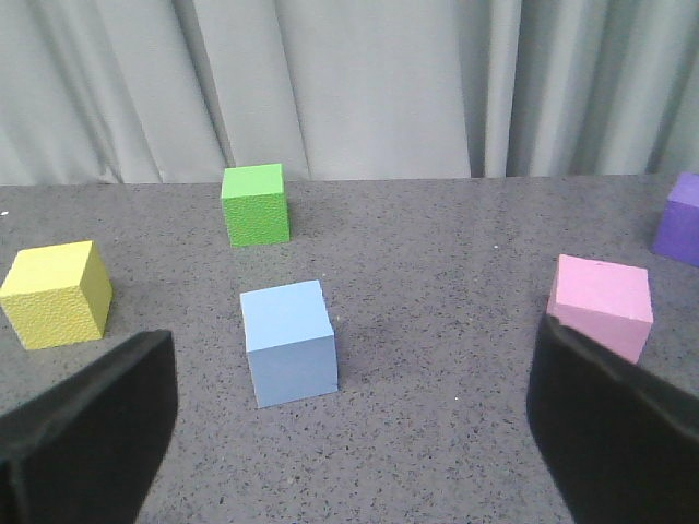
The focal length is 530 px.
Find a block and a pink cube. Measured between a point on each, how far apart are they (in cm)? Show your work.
Block: at (57, 288), depth ≈ 41.7 cm
Pink cube: at (601, 299), depth ≈ 38.1 cm
Offset across the image ≈ 40.4 cm
Depth offset = 41.7 − 38.1 = 3.6 cm
Distance = √(offset across the image² + depth offset²) = √(40.4² + 3.6²) = 40.6 cm
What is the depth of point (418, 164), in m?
0.65
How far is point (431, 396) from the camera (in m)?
0.39
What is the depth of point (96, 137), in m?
0.65
